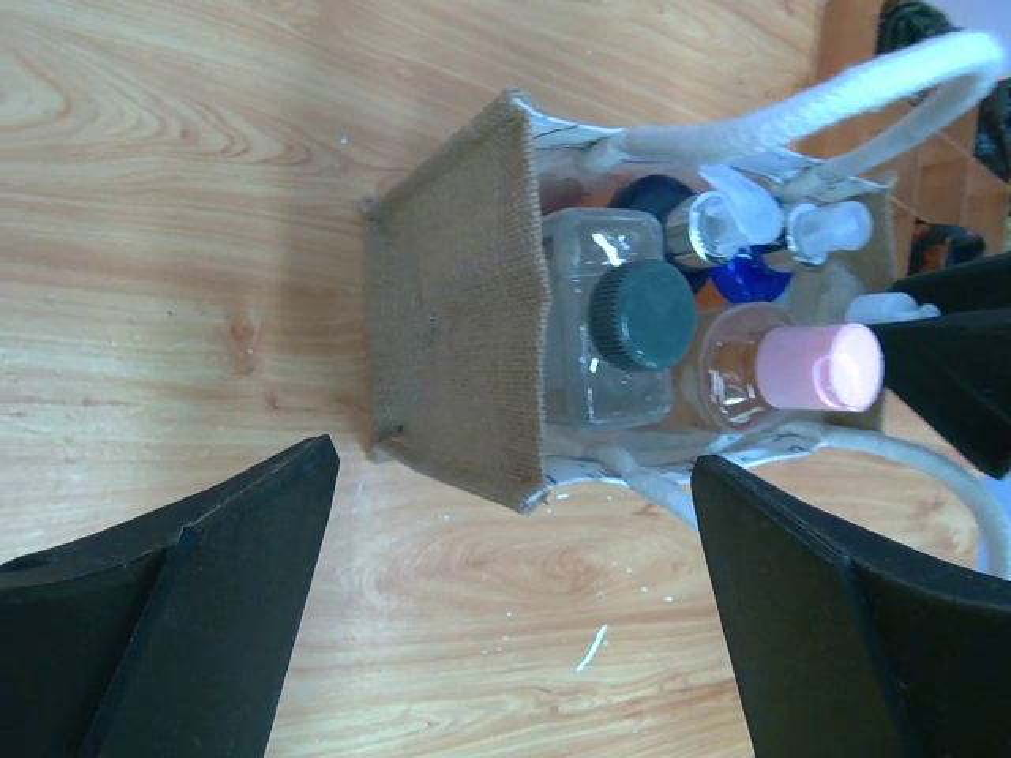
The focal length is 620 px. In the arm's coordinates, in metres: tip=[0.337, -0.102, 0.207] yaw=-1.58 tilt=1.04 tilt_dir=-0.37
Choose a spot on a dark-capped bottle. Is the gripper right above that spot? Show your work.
Dark-capped bottle: pixel (643, 311)
Where the gripper would land: (322, 437)
Offset right in the picture ≈ 0.054 m
Offset up in the picture ≈ 0.044 m
Picture right, in the arm's axes = (cos(yaw), sin(yaw)) = (cos(-1.58), sin(-1.58)) = (-0.009, -1.000)
Picture up, in the arm's axes = (-sin(yaw), cos(yaw)) = (1.000, -0.009)
Move = offset right · picture right + offset up · picture up = 0.054 · (-0.009, -1.000) + 0.044 · (1.000, -0.009) = (0.044, -0.054) m
New position = tip + move = (0.337, -0.102) + (0.044, -0.054) = (0.381, -0.156) m
Length of the move = √(0.044² + (-0.054)²) = 0.070 m
Lined up (within 0.02 m)? 0.070 ≥ 0.02, so no
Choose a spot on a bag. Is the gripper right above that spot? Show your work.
Bag: pixel (458, 299)
Where the gripper would land: (322, 437)
Offset right in the picture ≈ 0.030 m
Offset up in the picture ≈ 0.059 m
Picture right, in the arm's axes = (cos(yaw), sin(yaw)) = (cos(-1.58), sin(-1.58)) = (-0.009, -1.000)
Picture up, in the arm's axes = (-sin(yaw), cos(yaw)) = (1.000, -0.009)
Move = offset right · picture right + offset up · picture up = 0.030 · (-0.009, -1.000) + 0.059 · (1.000, -0.009) = (0.059, -0.031) m
New position = tip + move = (0.337, -0.102) + (0.059, -0.031) = (0.396, -0.133) m
Length of the move = √(0.059² + (-0.031)²) = 0.067 m
Lined up (within 0.02 m)? 0.067 ≥ 0.02, so no
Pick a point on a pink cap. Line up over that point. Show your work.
Pink cap: pixel (817, 367)
Where the gripper would land: (322, 437)
Offset right in the picture ≈ 0.116 m
Offset up in the picture ≈ 0.030 m
Picture right, in the arm's axes = (cos(yaw), sin(yaw)) = (cos(-1.58), sin(-1.58)) = (-0.009, -1.000)
Picture up, in the arm's axes = (-sin(yaw), cos(yaw)) = (1.000, -0.009)
Move = offset right · picture right + offset up · picture up = 0.116 · (-0.009, -1.000) + 0.030 · (1.000, -0.009) = (0.029, -0.116) m
New position = tip + move = (0.337, -0.102) + (0.029, -0.116) = (0.366, -0.218) m
Length of the move = √(0.029² + (-0.116)²) = 0.120 m
Lined up before the move (within 0.02 m)? 0.120 ≥ 0.02, so no
